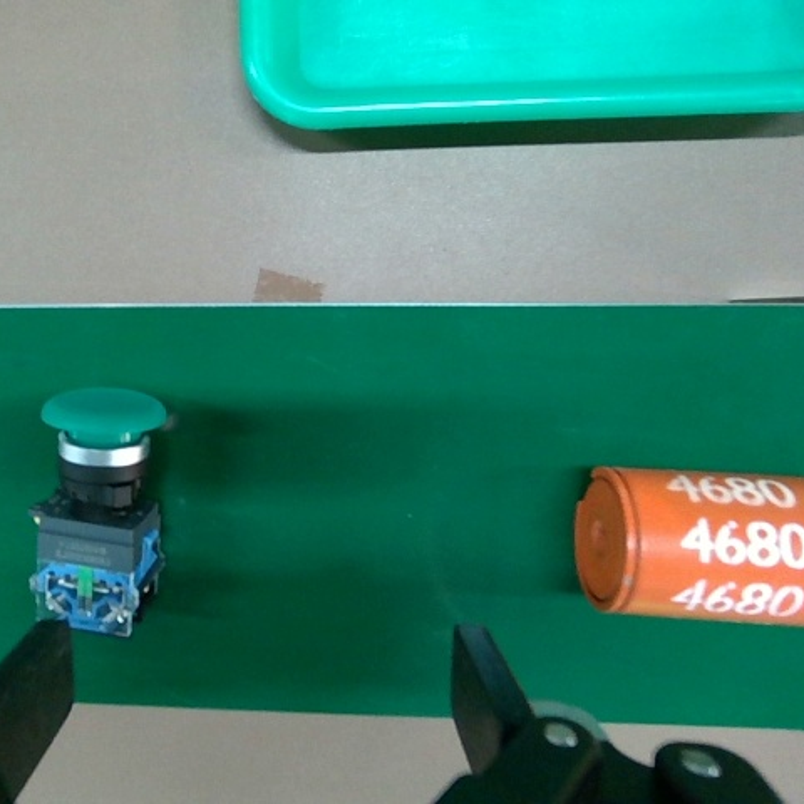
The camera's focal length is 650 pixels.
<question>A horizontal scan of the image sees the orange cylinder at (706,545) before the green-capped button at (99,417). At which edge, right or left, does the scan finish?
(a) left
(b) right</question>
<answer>(a) left</answer>
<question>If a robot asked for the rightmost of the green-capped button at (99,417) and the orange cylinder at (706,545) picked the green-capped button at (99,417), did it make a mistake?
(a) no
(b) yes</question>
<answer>(b) yes</answer>
